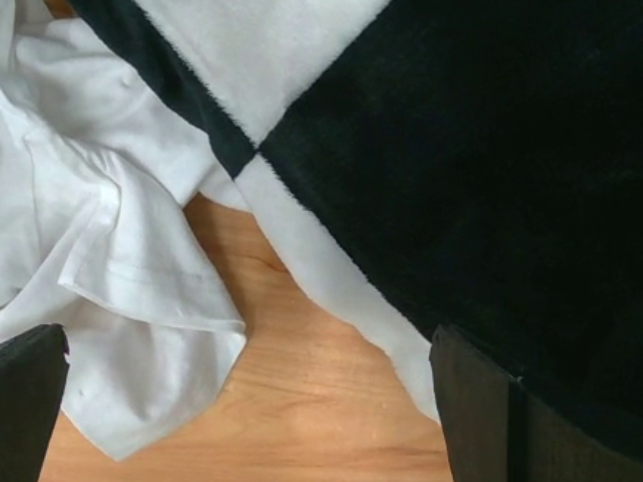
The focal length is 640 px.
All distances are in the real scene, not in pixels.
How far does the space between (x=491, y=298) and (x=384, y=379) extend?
15.2 centimetres

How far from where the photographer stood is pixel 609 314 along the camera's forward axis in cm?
15.5

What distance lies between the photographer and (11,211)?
26.2 centimetres

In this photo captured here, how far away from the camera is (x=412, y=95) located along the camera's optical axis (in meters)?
0.152

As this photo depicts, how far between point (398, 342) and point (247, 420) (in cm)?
10.8

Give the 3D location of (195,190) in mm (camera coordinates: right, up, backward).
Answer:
(-55, 21, -271)

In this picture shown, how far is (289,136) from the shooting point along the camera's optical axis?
18.9 centimetres

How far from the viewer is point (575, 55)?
0.133m

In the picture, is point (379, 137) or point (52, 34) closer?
point (379, 137)

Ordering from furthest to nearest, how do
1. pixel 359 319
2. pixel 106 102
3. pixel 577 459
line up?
pixel 106 102
pixel 359 319
pixel 577 459

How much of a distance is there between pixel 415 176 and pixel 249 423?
0.189 meters

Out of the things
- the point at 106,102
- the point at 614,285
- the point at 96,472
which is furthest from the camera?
the point at 96,472

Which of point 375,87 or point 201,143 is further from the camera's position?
point 201,143

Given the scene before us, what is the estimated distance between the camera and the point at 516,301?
170 millimetres

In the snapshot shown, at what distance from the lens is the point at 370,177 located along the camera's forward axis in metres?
0.174

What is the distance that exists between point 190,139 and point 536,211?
157mm

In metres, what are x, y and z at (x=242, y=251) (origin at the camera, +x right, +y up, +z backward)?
(-0.039, -0.005, -0.304)

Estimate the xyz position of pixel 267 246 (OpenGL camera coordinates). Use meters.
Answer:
(-0.027, -0.003, -0.306)

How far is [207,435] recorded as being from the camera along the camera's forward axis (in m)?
0.306

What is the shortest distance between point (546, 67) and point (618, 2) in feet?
0.055

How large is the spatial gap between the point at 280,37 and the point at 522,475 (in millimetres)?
118

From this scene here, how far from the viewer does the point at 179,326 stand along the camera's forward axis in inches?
10.76

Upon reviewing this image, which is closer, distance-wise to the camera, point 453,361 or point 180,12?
point 453,361
